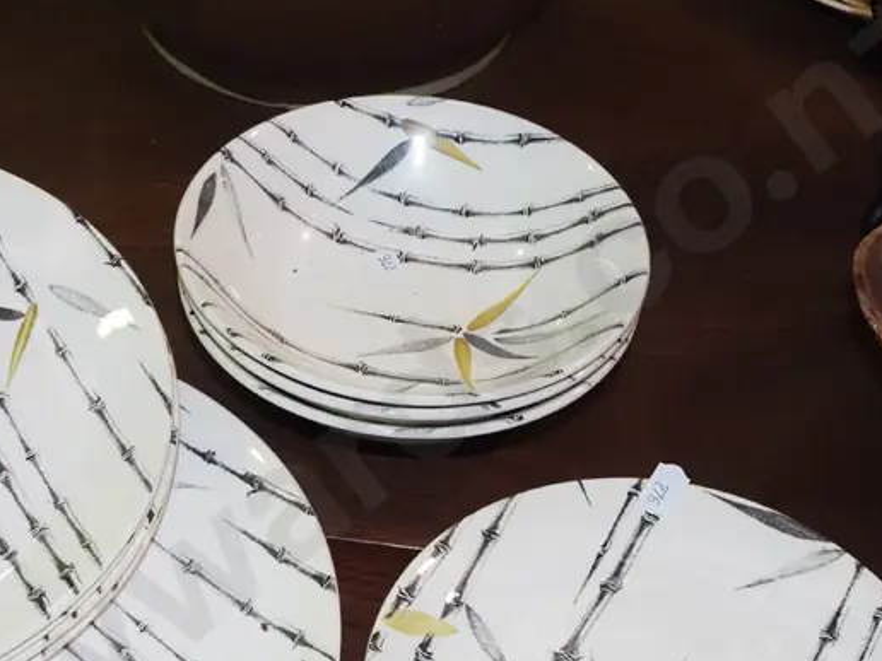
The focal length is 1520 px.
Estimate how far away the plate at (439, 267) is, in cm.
54.8
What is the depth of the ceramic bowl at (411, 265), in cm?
54.8
